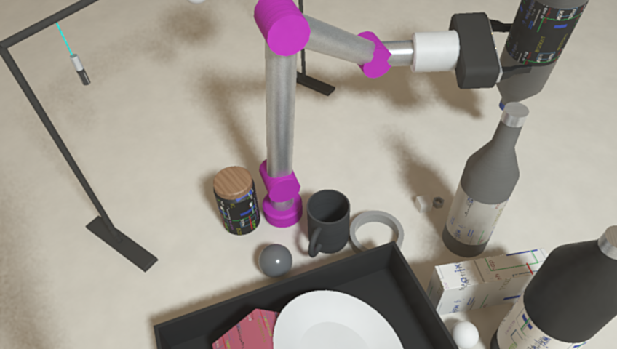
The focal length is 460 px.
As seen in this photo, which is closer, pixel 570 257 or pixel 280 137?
pixel 570 257

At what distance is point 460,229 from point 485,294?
0.356 feet

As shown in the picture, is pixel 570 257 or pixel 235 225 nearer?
pixel 570 257

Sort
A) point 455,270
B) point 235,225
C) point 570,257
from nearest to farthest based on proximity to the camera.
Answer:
point 570,257 < point 455,270 < point 235,225

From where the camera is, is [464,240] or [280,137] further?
[464,240]

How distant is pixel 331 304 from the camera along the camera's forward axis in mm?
695

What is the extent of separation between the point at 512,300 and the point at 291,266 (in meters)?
0.35

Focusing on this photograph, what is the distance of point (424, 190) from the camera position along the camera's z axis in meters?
0.90

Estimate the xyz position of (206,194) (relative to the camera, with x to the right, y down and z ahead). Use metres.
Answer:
(-0.199, 0.039, 0.904)

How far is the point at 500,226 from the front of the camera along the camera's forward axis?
2.744ft

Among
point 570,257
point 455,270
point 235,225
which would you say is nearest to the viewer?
point 570,257

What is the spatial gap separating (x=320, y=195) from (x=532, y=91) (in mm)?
412

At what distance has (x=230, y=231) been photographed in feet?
2.72

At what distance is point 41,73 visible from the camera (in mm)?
1179

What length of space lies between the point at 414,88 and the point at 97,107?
0.74 meters

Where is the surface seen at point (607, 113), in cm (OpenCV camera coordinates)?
(65.8, -13.5, 102.4)

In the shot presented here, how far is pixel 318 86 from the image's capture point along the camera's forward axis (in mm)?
1092

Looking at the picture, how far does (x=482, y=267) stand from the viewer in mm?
682

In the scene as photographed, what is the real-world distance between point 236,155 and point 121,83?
396 millimetres

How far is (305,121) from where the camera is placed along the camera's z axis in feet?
3.39

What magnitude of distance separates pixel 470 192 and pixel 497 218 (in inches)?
2.97

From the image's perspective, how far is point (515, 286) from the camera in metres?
0.69

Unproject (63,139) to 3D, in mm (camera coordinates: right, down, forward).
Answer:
(-536, -77, 1017)
